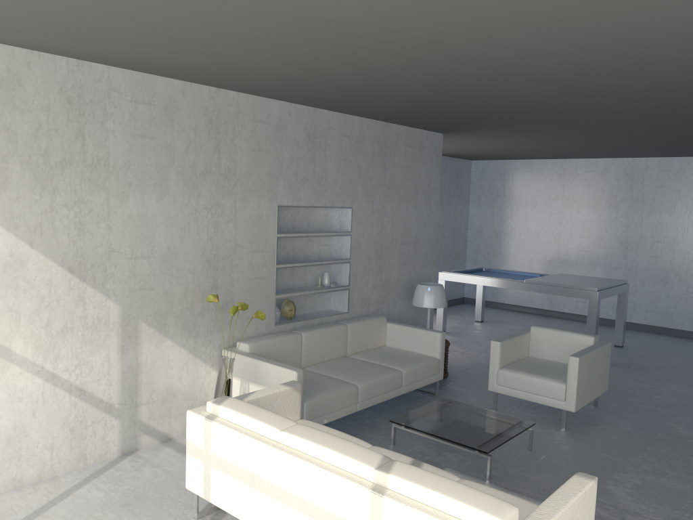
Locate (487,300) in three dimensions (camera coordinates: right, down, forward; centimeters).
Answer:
(242, 70, 1030)

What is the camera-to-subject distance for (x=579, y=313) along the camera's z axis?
9.28 meters

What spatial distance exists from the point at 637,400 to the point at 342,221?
3.19 meters

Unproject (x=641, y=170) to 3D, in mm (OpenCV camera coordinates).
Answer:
(4233, -1285, 8601)

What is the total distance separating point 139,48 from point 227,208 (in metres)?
1.48

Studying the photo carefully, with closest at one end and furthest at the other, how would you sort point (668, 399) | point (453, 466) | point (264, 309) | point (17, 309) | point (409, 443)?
point (17, 309) < point (453, 466) < point (409, 443) < point (264, 309) < point (668, 399)

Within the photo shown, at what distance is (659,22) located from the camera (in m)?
2.43

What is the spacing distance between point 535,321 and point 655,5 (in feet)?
24.2

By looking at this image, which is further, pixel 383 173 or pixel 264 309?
pixel 383 173

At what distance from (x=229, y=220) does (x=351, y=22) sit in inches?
87.2

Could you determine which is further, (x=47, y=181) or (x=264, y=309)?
(x=264, y=309)

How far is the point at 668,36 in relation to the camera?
104 inches

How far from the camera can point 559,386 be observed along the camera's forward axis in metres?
4.73

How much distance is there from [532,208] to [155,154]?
281 inches

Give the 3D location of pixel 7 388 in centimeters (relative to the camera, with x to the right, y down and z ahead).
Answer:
(-192, 73, 340)

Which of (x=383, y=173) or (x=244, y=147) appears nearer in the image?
(x=244, y=147)

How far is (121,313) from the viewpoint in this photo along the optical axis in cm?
389

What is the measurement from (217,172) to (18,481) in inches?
91.4

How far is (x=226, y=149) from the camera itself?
4.40 metres

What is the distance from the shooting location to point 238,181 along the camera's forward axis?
14.8ft

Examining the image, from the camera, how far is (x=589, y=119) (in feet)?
16.8

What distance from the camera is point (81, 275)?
3.67m

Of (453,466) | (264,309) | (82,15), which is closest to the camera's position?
(82,15)
